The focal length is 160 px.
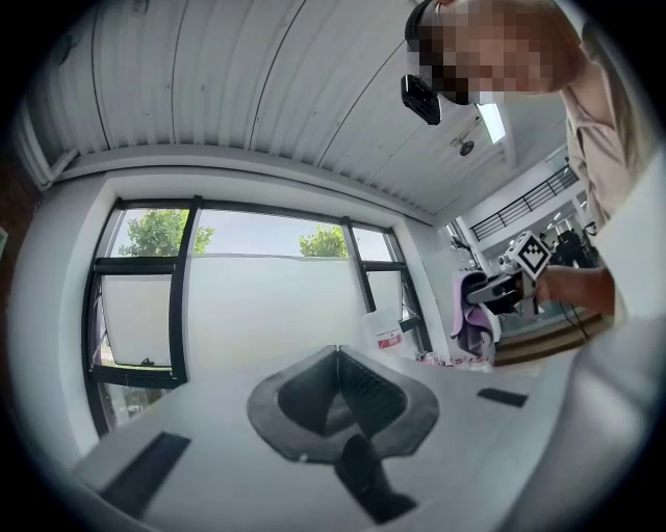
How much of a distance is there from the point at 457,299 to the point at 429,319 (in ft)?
7.020

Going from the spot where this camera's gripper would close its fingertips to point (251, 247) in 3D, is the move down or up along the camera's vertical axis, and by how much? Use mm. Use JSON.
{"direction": "up", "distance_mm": 222}

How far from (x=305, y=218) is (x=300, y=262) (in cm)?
59.0

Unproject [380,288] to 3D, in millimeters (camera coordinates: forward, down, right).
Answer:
(2025, 307, 597)

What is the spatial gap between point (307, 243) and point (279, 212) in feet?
1.560

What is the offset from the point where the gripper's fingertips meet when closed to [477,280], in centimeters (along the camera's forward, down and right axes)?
(14.8, -2.3, 28.4)

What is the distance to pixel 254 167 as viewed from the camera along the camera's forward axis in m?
1.227

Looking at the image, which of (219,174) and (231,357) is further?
(219,174)

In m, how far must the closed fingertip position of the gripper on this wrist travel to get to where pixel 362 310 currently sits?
1.697

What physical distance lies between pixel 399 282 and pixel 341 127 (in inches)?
83.26

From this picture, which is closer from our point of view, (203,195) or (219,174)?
(219,174)

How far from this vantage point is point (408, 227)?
7.743ft

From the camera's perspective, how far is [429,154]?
1609 mm

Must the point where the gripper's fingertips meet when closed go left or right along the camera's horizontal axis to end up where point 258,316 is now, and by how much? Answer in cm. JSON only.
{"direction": "left", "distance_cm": 64.0}

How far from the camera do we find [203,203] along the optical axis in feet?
4.045

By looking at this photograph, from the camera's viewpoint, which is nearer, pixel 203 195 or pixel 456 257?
pixel 203 195

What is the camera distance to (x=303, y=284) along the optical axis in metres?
1.498

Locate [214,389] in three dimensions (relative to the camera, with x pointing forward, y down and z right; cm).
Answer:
(79.6, 91.0, -88.2)

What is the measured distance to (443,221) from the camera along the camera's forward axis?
2915 millimetres

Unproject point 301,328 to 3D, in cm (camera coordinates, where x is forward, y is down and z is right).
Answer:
(131.7, 56.5, -30.2)

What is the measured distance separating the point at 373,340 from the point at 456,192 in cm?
310.8

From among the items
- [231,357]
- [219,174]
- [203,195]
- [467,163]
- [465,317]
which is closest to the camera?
[465,317]

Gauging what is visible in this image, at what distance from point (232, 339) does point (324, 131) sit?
200.0cm

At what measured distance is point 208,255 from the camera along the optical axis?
1.145 meters

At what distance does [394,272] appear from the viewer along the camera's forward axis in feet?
7.519

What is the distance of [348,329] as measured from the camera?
1.529m

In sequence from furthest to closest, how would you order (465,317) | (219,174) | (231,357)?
(219,174)
(231,357)
(465,317)
